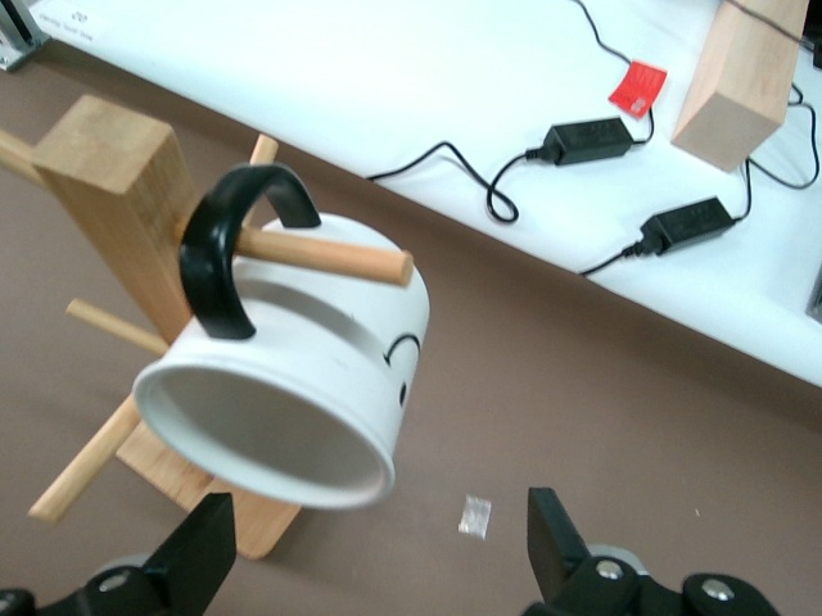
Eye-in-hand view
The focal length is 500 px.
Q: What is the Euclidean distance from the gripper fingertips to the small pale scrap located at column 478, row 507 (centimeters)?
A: approximately 29.0 centimeters
